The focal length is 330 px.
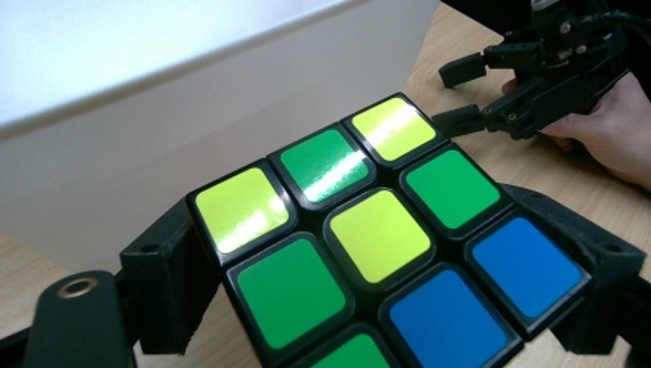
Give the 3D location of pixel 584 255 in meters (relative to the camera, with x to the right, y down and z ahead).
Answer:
(0.050, 0.014, 0.064)

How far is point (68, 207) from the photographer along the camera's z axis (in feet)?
0.33

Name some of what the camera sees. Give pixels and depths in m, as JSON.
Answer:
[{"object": "puzzle cube", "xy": [376, 246], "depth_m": 0.067}]

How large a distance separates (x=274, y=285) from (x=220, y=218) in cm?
1.9

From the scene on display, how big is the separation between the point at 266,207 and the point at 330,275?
0.066 ft

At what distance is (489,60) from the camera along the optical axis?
1.008 ft

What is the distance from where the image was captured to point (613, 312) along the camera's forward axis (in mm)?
66

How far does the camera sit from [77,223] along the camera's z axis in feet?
0.36

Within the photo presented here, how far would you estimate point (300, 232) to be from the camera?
0.07 meters

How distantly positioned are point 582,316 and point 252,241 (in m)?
0.07

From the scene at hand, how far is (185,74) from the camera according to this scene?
3.70 inches

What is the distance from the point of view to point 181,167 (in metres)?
0.12

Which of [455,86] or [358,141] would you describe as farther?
[455,86]

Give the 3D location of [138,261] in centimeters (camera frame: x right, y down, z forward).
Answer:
(-3.7, 1.5, 6.5)

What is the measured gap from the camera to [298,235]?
0.07 metres

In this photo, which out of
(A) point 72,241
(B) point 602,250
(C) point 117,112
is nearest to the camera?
(B) point 602,250

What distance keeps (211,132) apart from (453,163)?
8.4cm

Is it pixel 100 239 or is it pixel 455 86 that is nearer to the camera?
pixel 100 239
